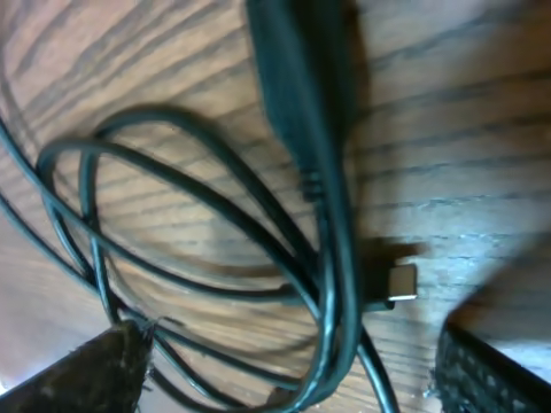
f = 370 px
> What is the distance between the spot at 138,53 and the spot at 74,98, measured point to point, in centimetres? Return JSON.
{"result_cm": 3.8}
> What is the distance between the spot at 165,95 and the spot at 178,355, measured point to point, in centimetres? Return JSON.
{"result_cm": 14.2}
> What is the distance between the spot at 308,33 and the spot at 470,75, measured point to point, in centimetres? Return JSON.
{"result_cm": 2.9}
